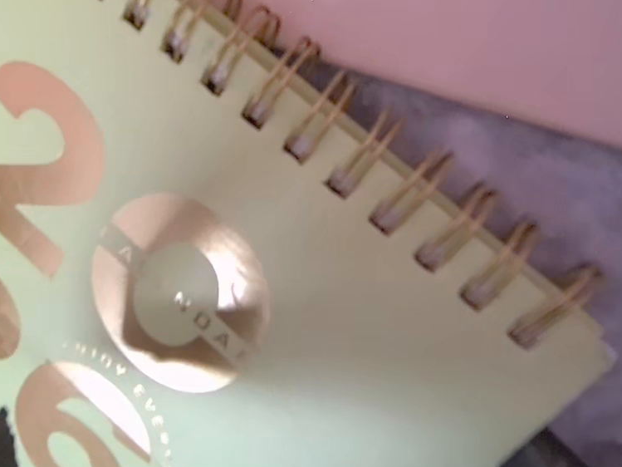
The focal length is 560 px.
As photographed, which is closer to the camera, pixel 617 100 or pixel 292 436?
pixel 617 100

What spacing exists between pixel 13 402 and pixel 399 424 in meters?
0.087

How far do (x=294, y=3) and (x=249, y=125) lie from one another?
2.2 cm

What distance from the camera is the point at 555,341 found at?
0.091 m

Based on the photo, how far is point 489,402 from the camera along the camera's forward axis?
0.096 m

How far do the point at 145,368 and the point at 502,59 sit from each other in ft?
0.275

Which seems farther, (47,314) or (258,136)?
(47,314)

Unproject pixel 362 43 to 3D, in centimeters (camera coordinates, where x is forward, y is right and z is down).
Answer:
(9.3, 0.9, -3.1)

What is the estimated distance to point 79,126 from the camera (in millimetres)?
97

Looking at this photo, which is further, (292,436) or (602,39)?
(292,436)

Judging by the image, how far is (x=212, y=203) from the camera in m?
0.096

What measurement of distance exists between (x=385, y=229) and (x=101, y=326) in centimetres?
6.1

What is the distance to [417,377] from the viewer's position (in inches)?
3.86

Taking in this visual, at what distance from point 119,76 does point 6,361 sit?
71 mm

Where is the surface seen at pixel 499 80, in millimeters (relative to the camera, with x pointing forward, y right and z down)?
(90, 29, -23)

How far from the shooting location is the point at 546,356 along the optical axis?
0.092 metres

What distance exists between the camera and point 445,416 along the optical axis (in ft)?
0.325

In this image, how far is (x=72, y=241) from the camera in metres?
0.107

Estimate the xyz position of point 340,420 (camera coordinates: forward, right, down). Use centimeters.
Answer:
(10.5, 0.4, 2.9)

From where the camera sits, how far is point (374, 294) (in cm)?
9.5

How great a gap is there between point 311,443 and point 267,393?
0.011 m
